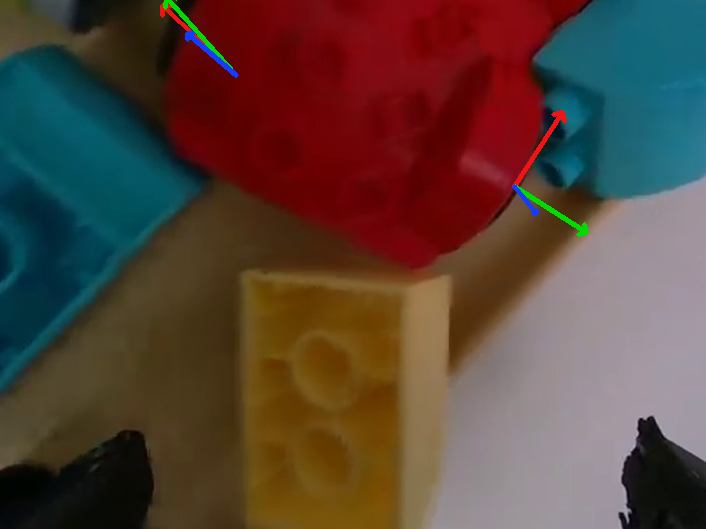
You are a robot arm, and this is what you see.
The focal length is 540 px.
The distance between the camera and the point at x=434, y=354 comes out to 4 in.
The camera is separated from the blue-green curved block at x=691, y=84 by 3 in.
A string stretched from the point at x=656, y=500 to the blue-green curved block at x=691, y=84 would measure 3 in.
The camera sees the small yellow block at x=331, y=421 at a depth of 4 in.
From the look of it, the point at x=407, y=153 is 4 in from the camera.
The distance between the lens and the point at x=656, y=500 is 3 in.
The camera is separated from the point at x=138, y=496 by 4 in.
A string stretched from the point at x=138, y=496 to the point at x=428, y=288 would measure 2 in.
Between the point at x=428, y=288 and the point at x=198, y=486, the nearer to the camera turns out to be the point at x=428, y=288.
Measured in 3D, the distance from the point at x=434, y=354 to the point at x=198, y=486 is 2 in.
